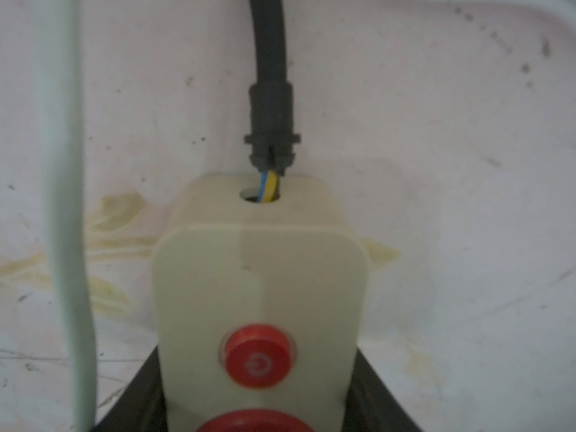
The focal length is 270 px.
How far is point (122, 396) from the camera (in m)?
0.063
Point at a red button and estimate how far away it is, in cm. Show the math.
Pixel: (256, 349)
Edge pixels: (224, 356), (291, 356)
Size in pixels = 291 - 224 = 67 px
True size ≈ 1.6 cm
Depth = focal length * true size / size in pixels = 270 * 1.6 / 67 = 6.4 cm
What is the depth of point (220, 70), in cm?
7.3
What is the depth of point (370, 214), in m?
0.087
